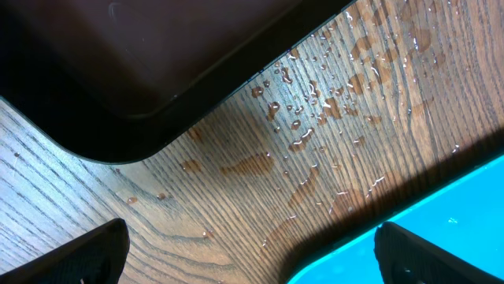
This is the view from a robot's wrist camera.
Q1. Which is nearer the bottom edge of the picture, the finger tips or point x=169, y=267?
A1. point x=169, y=267

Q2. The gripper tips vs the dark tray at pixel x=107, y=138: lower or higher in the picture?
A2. lower

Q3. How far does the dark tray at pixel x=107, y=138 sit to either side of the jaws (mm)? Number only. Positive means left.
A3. 60

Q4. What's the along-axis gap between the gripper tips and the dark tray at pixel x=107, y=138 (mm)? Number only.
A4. 26

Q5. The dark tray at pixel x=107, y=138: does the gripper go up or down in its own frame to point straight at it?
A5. up

